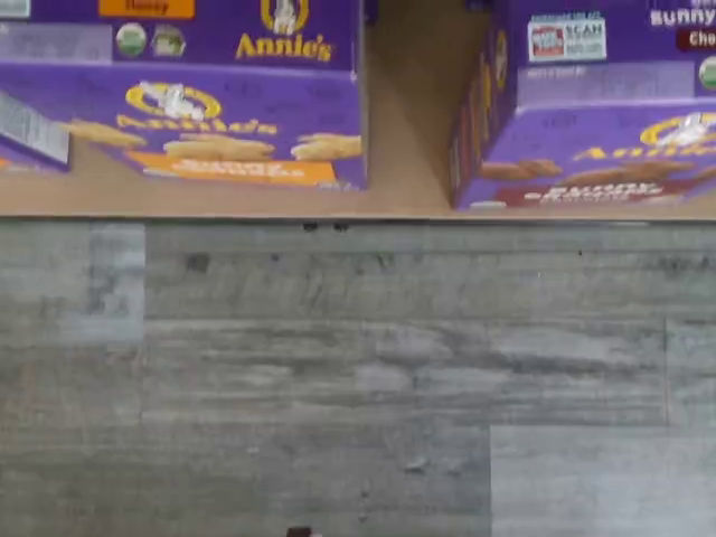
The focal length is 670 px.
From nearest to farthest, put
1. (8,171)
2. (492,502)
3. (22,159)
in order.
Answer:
(22,159) < (8,171) < (492,502)

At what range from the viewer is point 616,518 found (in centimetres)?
47.4

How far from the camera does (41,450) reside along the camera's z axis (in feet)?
1.58

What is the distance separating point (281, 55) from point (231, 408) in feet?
1.04

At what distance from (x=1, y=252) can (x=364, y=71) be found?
1.111ft

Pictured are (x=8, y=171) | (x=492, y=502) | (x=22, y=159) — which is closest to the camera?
(x=22, y=159)

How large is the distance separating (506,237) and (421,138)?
11.0 centimetres

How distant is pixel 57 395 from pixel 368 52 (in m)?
0.32

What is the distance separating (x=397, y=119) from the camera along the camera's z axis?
424mm

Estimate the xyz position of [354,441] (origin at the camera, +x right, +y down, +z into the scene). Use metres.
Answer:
(-0.010, 0.114, 0.480)

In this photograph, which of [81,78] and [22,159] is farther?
[22,159]

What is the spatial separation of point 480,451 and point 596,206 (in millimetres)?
190

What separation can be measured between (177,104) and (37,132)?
0.563ft

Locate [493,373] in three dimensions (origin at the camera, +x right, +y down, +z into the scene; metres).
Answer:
(0.090, 0.066, 0.481)

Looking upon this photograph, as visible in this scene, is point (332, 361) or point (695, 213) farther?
point (332, 361)

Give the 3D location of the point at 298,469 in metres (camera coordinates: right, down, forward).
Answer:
(-0.049, 0.134, 0.479)

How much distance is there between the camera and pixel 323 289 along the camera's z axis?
1.599 ft

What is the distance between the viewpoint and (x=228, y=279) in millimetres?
488

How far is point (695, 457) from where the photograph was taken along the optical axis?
47.6 centimetres

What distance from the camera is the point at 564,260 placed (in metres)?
0.49

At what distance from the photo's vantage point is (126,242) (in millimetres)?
491

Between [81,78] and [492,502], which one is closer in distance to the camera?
[81,78]

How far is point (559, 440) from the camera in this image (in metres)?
0.48
